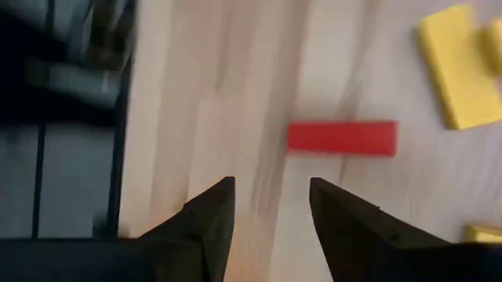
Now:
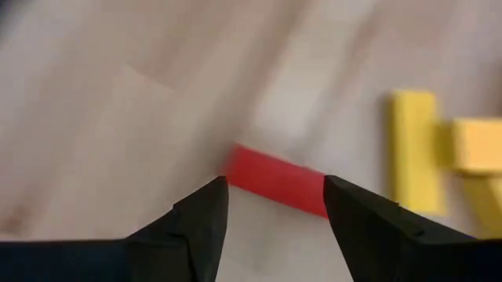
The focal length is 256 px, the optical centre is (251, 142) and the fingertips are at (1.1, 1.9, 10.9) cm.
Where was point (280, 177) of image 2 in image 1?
[336, 135]
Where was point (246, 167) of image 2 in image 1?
[304, 135]
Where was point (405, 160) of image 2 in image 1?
[447, 82]
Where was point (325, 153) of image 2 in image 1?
[372, 101]
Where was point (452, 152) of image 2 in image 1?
[496, 56]
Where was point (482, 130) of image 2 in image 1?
out of view
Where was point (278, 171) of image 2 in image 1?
[332, 132]
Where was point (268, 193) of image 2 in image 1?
[328, 149]
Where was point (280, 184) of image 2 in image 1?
[336, 140]
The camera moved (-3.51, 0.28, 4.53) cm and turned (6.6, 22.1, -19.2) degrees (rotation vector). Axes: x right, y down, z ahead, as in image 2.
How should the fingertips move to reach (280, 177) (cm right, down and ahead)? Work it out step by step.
In image 1: (336, 135)
Lens distortion: small
Corrected for the turn = (336, 135) rotated by (-6.6, -22.1, 19.2) degrees = (229, 175)
Disparity in x = 229 − 280 = -51 px
Pixels from centre = 229 − 251 = -22 px
Depth = (focal length × move right − pixels from centre × move ahead) ÷ disparity = (256 × (-3.51) − (-22) × 4.53) ÷ (-51) = (-898.56 − (-99.66)) ÷ (-51) = -798.9 ÷ (-51) = 15.7 cm
Right of the camera = (x − centre x) × depth ÷ focal length = (280 − 251) × 15.7 ÷ 256 = 1.8 cm
Down from the camera = (y − centre y) × depth ÷ focal length = (177 − 142) × 15.7 ÷ 256 = 2.1 cm
Offset = (right, down, depth) − fingertips = (1.8, 2.1, 15.7) − (1.1, 1.9, 10.9) = (0.7, 0.2, 4.8) cm
Is that point where the fingertips would close? no
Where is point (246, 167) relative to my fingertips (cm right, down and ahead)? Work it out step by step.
In image 1: (304, 135)
Lens distortion: small
Corrected for the turn = (304, 135) rotated by (-6.6, -22.1, 19.2) degrees = (200, 166)
Disparity in x = 200 − 246 = -46 px
Pixels from centre = 200 − 251 = -51 px
Depth = (focal length × move right − pixels from centre × move ahead) ÷ disparity = (256 × (-3.51) − (-51) × 4.53) ÷ (-46) = (-898.56 − (-231.03)) ÷ (-46) = -667.53 ÷ (-46) = 14.5 cm
Right of the camera = (x − centre x) × depth ÷ focal length = (246 − 251) × 14.5 ÷ 256 = -0.3 cm
Down from the camera = (y − centre y) × depth ÷ focal length = (167 − 142) × 14.5 ÷ 256 = 1.4 cm
Offset = (right, down, depth) − fingertips = (-0.3, 1.4, 14.5) − (1.1, 1.9, 10.9) = (-1.4, -0.5, 3.6) cm
Is that point where the fingertips would close? no
